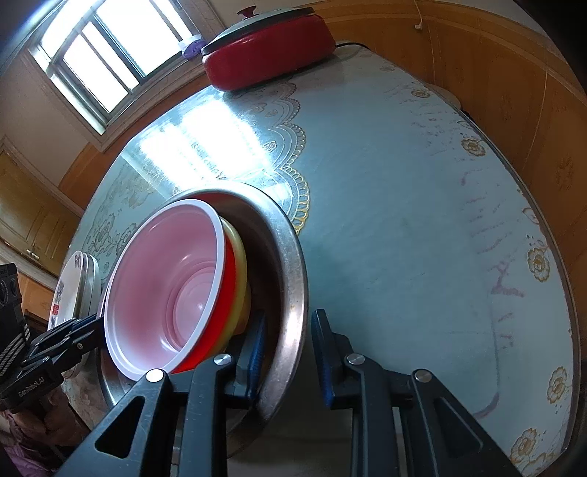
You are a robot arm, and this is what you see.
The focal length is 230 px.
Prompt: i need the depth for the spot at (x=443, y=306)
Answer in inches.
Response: The camera sees the spot at (x=443, y=306) at a depth of 4.3 in.

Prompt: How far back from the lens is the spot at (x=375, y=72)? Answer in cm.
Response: Measured from the camera, the spot at (x=375, y=72) is 27.0 cm away.

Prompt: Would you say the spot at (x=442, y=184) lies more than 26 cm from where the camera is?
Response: No

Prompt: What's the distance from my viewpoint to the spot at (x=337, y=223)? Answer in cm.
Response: The depth of the spot at (x=337, y=223) is 16.3 cm.

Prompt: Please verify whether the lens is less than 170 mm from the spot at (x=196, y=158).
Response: No

